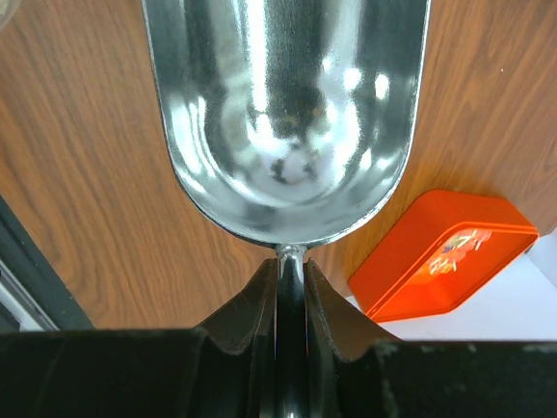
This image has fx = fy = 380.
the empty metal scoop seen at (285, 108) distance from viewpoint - 10 cm
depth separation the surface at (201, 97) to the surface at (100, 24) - 10 cm
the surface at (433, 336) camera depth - 56 cm
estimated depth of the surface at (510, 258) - 49 cm
